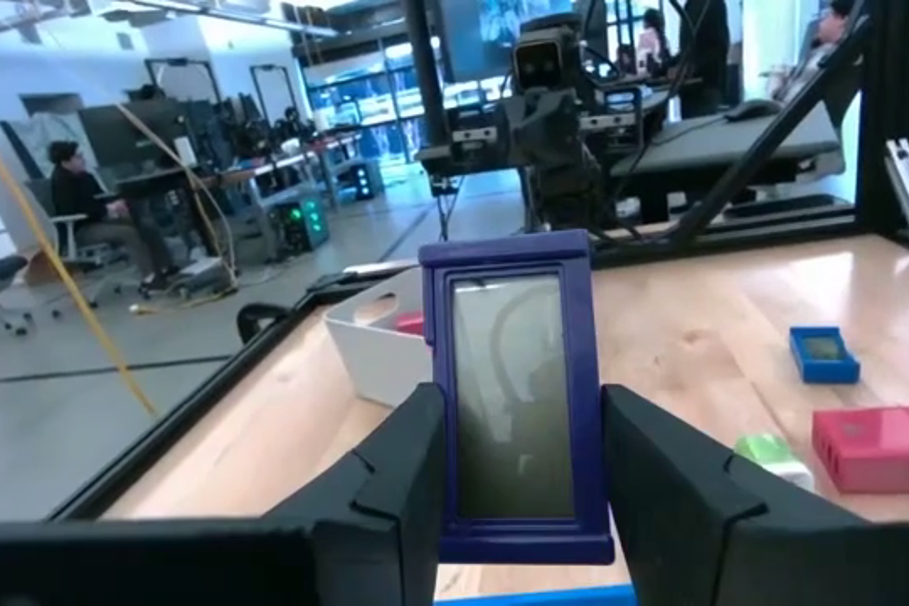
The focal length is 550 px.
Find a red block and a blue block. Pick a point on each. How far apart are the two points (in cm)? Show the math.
Red block: at (887, 448), depth ≈ 28.8 cm
Blue block: at (827, 367), depth ≈ 39.2 cm
Offset across the image ≈ 4.8 cm
Depth offset = 39.2 − 28.8 = 10.4 cm
Total distance = √(offset across the image² + depth offset²) = √(4.8² + 10.4²) = 11.5 cm
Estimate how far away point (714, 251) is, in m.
0.688
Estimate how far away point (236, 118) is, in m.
4.893
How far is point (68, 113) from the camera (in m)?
4.911
